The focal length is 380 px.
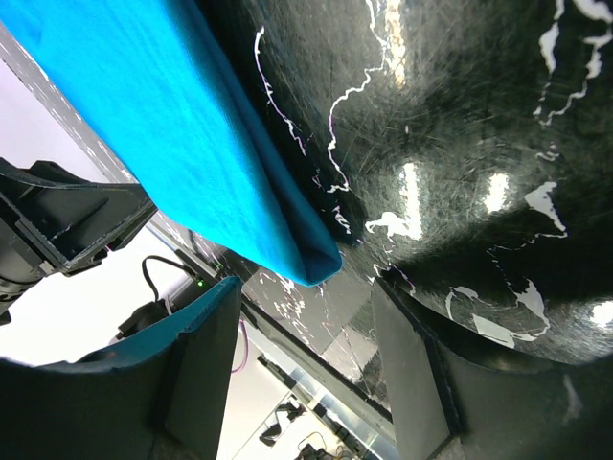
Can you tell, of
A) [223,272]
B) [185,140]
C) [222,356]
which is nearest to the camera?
[222,356]

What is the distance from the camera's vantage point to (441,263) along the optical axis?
4.37 inches

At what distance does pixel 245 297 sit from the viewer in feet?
1.638

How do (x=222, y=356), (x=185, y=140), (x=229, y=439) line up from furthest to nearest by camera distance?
(x=229, y=439), (x=185, y=140), (x=222, y=356)

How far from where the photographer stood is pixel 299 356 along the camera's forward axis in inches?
19.65

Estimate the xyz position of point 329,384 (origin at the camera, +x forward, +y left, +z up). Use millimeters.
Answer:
(482, -25, -194)

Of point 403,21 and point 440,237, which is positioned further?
point 440,237

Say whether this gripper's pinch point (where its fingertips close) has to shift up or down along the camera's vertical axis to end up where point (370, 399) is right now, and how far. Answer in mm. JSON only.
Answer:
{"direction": "down", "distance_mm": 151}

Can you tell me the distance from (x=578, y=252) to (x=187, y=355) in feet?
0.277

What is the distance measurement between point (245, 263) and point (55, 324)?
678 millimetres

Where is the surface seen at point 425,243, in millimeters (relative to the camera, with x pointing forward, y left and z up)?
(109, -34, -3)

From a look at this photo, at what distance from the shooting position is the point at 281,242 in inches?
5.22

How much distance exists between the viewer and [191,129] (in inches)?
5.38

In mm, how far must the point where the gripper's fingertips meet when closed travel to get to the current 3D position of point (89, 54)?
131

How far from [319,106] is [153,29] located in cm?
5.2

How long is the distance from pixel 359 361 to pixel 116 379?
0.248 metres

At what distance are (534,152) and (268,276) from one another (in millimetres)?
245

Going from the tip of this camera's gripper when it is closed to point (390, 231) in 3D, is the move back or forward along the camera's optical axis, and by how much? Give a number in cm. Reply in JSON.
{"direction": "back", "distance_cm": 3.1}

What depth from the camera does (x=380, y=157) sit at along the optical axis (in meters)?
0.096

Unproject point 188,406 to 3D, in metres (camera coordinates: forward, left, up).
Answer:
(0.085, 0.028, -0.039)

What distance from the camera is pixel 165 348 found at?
0.078m

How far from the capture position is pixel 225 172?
5.31 inches

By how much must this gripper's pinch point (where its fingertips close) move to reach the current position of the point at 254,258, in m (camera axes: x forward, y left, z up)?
(0.015, 0.023, 0.009)

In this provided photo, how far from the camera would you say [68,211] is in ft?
0.916

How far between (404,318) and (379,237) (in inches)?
1.33
